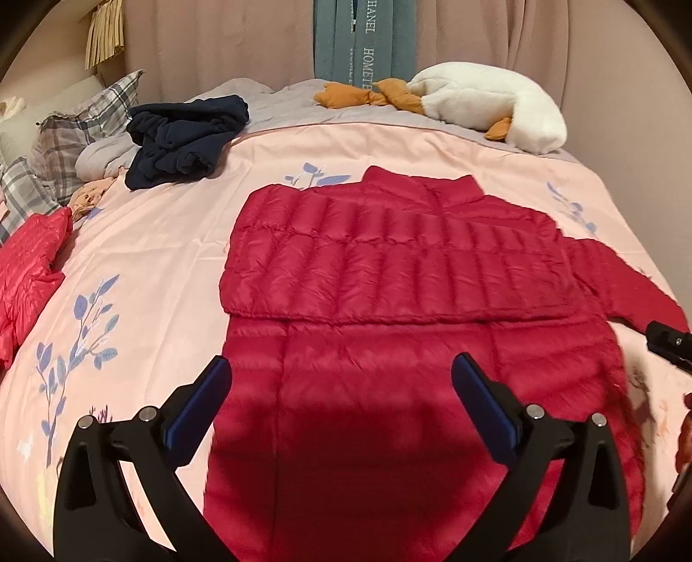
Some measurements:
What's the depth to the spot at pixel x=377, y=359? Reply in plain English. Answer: That's 18.8 cm.
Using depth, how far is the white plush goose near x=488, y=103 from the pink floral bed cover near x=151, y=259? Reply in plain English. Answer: My estimate is 80.0 cm.
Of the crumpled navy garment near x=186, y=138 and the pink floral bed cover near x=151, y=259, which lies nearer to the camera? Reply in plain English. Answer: The pink floral bed cover is closer.
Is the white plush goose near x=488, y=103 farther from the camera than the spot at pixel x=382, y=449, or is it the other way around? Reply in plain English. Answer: The farther one is the white plush goose near x=488, y=103.
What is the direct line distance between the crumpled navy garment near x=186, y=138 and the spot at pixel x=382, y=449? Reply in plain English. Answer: That's roughly 58.7 cm.
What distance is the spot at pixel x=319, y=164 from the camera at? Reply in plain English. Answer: It's 49.1 cm away.
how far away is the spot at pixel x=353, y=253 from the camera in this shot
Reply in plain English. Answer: It's roughly 24.8 cm from the lens.
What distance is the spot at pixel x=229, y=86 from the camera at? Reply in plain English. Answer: The spot at pixel x=229, y=86 sits about 86.6 cm away.
